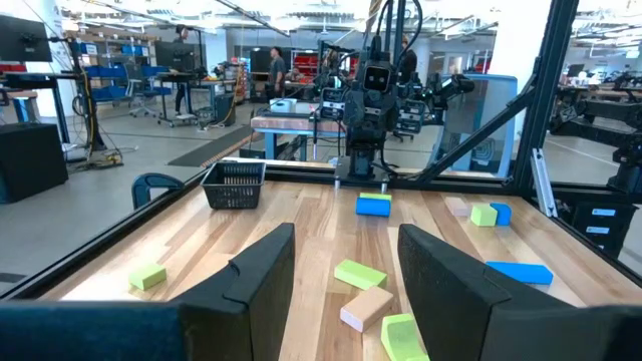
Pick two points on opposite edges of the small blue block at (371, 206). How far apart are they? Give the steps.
Actual size ≈ 6.2 cm
Endpoints: (356, 205), (389, 208)
Size in pixels = √((389 − 356)² + (208 − 205)²) = 33 px
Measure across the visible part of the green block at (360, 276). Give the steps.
Actual size ≈ 6.5 cm
Endpoints: (336, 267), (384, 285)
Size in pixels = √((384 − 336)² + (285 − 267)²) = 51 px
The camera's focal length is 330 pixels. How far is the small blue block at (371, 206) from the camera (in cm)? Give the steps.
Distance from the camera = focal length × actual size / size in pixels = 330 × 6.2 / 33 = 62.0 cm
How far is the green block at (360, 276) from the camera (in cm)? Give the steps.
Distance from the camera = focal length × actual size / size in pixels = 330 × 6.5 / 51 = 42.1 cm
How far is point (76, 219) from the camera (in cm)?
236.8
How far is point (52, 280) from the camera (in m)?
0.387
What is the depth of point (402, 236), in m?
0.104
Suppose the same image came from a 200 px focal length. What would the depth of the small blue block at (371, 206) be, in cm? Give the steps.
Distance from the camera = focal length × actual size / size in pixels = 200 × 6.2 / 33 = 37.6 cm
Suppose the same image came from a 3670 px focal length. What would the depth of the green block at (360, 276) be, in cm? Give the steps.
Distance from the camera = focal length × actual size / size in pixels = 3670 × 6.5 / 51 = 467.7 cm
